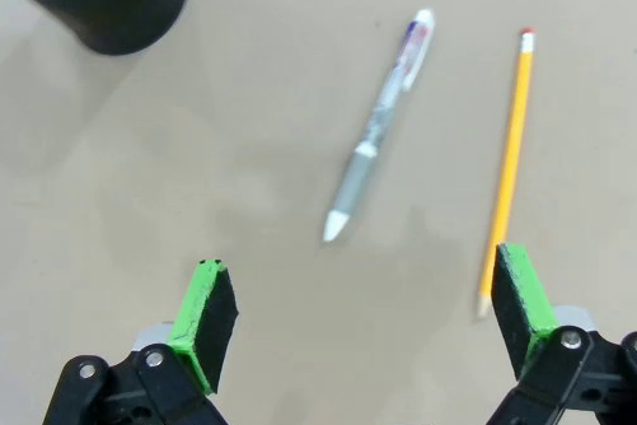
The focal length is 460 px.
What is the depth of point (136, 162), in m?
0.238
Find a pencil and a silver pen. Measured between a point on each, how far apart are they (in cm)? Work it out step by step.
Pencil: pixel (528, 38), depth: about 27.6 cm
Silver pen: pixel (418, 33), depth: about 26.4 cm
Difference across the image: about 7.3 cm
Depth difference = 27.6 - 26.4 = 1.2 cm
Total distance = sqrt(difference across the image^2 + depth difference^2) = sqrt(7.3^2 + 1.2^2) = 7.4 cm
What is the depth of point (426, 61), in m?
0.267
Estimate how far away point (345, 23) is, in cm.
26.2
